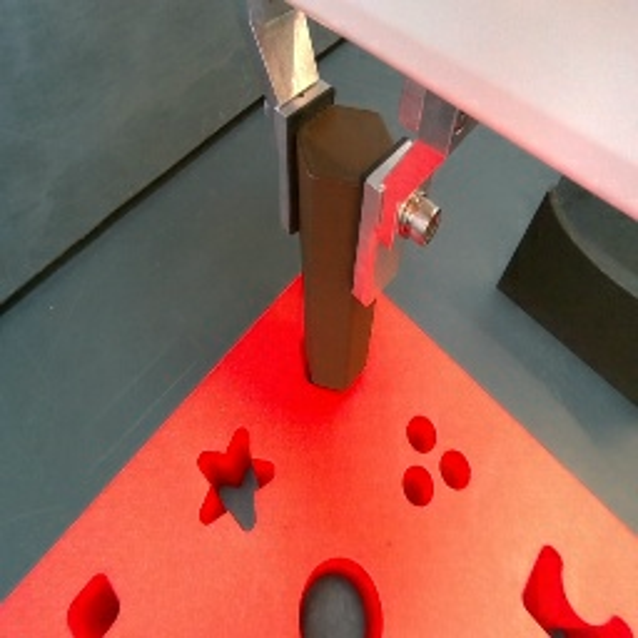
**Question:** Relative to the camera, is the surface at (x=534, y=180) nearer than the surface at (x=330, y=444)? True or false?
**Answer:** False

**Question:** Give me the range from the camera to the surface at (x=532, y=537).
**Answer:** About 17.9 cm from the camera.

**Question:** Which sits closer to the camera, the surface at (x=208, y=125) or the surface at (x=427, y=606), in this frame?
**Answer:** The surface at (x=427, y=606) is in front.

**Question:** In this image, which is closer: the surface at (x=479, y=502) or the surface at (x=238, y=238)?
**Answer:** The surface at (x=479, y=502) sits closer.

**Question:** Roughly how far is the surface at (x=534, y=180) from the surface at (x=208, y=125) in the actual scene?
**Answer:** Around 29.4 cm.

